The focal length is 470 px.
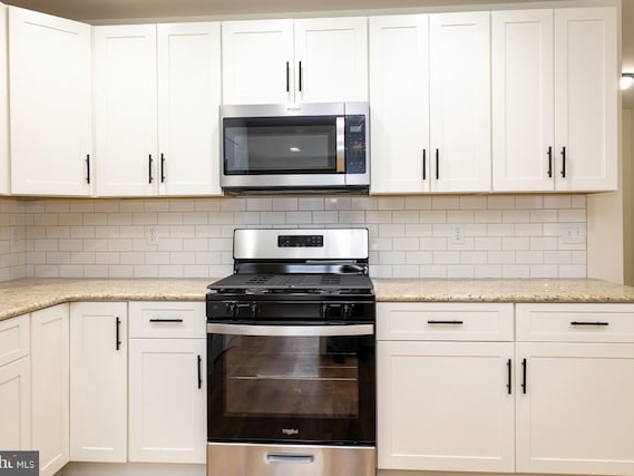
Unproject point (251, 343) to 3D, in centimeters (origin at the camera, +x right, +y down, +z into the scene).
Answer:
(-29, 46, 202)

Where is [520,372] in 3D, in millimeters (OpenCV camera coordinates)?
(882, 583, 2009)

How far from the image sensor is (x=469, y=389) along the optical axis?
2.02 m

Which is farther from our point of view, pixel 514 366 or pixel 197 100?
pixel 197 100

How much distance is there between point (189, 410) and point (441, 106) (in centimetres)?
187

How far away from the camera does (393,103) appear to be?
2.31 metres

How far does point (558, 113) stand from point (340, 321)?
147cm

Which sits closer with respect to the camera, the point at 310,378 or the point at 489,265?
the point at 310,378

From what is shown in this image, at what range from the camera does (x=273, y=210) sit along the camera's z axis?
2649 mm

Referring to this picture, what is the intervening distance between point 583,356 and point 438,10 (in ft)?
6.18

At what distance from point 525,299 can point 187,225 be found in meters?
1.82

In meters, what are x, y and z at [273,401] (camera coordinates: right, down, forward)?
(-0.19, 0.72, 2.03)

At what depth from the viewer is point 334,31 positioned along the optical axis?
2318 millimetres

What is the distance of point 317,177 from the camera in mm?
2264

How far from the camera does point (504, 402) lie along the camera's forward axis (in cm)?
202

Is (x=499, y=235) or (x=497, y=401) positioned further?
(x=499, y=235)

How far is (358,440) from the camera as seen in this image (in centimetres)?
201

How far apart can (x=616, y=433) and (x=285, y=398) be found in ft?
4.66

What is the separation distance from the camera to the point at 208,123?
7.79 feet

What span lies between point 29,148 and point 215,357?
4.38 ft

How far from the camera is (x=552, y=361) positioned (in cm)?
200
